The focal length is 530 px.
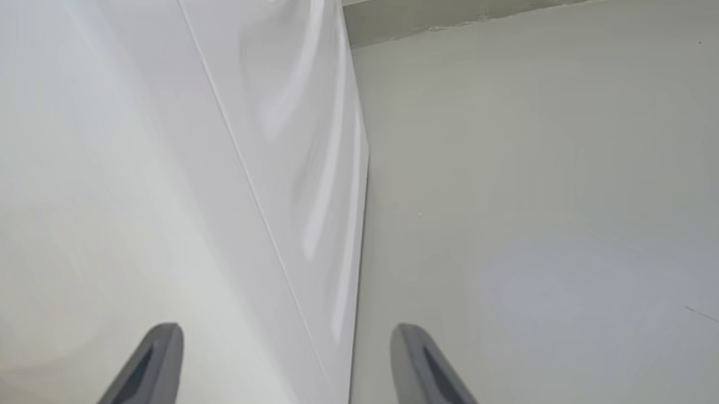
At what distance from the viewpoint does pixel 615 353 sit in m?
0.42

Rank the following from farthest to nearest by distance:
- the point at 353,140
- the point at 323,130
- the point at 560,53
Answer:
1. the point at 560,53
2. the point at 353,140
3. the point at 323,130

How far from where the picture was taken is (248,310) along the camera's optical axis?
22.7 centimetres

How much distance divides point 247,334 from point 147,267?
58 millimetres

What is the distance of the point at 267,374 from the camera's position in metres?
0.26

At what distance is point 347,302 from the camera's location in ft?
1.45

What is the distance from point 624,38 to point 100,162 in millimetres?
735

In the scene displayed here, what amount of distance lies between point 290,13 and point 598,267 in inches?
13.23

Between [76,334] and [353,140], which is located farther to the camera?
[353,140]

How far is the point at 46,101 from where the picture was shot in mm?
154

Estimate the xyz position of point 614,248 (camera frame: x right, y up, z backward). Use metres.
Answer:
(0.221, -0.042, -0.496)

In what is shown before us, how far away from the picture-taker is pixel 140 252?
19.8 cm

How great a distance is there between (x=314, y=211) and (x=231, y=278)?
150 millimetres

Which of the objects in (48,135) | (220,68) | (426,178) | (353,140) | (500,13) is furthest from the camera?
(500,13)

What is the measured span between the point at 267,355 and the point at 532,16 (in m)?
0.73

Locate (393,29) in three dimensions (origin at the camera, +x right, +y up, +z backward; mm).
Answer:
(50, 266, -857)

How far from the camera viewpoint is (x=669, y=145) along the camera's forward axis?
58.1cm

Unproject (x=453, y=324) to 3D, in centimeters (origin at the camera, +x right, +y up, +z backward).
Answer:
(8.1, -10.6, -46.4)

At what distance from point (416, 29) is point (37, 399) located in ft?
2.43

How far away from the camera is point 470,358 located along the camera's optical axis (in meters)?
0.43

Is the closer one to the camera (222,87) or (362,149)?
(222,87)

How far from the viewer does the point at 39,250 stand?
199 mm
